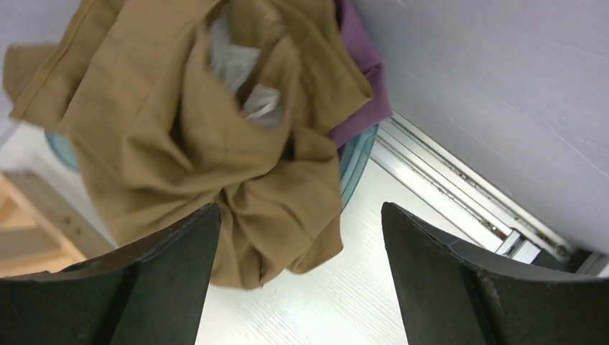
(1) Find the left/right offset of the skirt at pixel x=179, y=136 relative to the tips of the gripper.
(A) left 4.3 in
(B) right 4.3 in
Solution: (A) left 4.3 in
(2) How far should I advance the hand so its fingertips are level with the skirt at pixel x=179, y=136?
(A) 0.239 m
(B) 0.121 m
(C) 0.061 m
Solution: (B) 0.121 m
